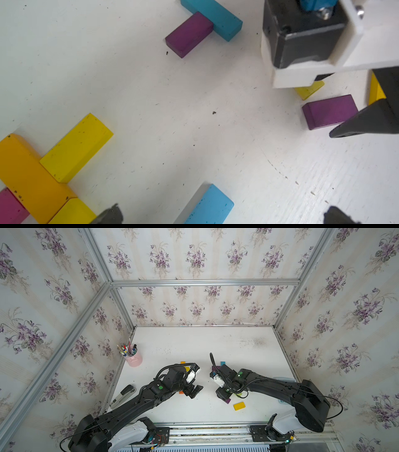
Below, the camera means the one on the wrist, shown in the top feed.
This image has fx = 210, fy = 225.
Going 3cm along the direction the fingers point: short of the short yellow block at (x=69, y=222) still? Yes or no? Yes.
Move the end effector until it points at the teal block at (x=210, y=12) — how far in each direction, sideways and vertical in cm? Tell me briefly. 1.5cm to the left and 6.1cm up, roughly.
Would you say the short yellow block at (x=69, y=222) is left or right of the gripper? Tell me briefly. I'm going with left.
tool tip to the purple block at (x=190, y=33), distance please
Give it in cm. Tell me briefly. 21.8cm.
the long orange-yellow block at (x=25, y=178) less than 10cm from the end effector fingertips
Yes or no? No.
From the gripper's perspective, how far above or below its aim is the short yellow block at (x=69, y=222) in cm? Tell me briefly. Just 8.5cm down.
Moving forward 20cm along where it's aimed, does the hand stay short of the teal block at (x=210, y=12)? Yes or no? Yes.
